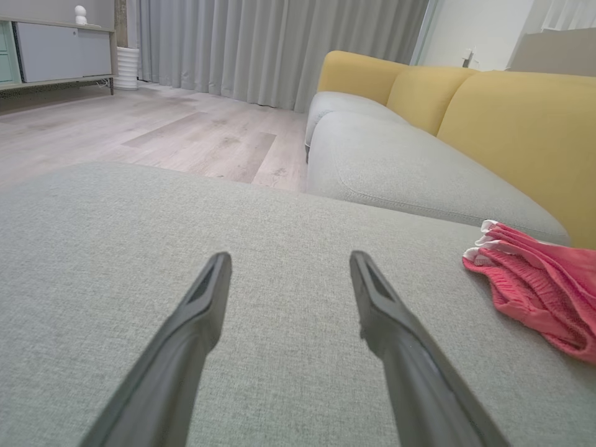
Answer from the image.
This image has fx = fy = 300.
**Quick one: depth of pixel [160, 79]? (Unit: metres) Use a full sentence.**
From where the picture was taken, pixel [160, 79] is about 3.496 metres away.

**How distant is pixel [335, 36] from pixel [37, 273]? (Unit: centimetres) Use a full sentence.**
The distance from pixel [37, 273] to pixel [335, 36] is 367.9 centimetres.

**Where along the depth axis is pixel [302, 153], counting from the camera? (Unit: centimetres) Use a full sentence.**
The camera is separated from pixel [302, 153] by 203.6 centimetres.

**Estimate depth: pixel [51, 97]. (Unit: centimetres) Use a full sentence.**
Pixel [51, 97] has a depth from the camera of 213.9 centimetres.

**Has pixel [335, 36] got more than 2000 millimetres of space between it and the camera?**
Yes.

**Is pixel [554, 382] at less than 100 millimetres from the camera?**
No.

